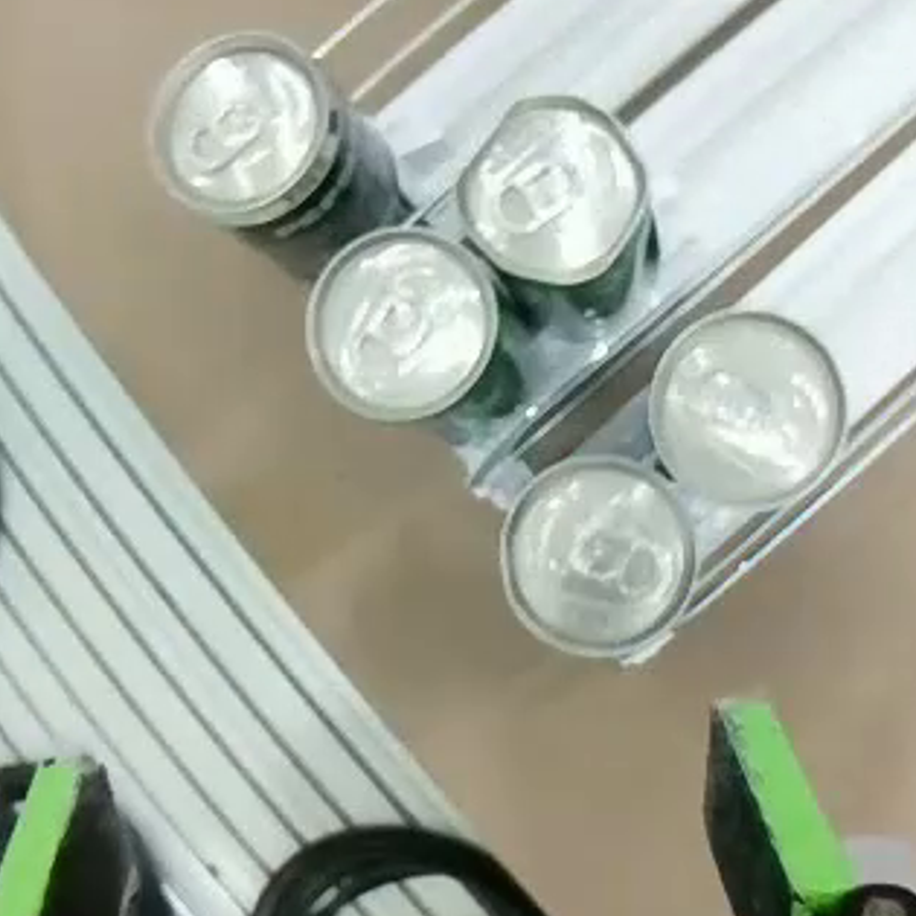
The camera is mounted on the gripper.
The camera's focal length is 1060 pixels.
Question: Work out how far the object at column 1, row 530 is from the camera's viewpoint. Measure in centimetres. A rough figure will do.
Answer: about 60 centimetres

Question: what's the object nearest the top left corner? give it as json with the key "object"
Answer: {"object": "can"}

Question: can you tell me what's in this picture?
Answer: five cans seen from above stand near some white and clear channels, with a pale grooved surface to the left and green-and-black gripper fingers at the bottom.

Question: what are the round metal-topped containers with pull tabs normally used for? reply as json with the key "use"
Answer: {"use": "holding drinks"}

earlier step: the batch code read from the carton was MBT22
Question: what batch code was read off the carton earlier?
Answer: the batch code read from the carton was MBT22.

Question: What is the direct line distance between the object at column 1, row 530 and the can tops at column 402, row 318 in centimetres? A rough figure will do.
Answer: about 43 centimetres

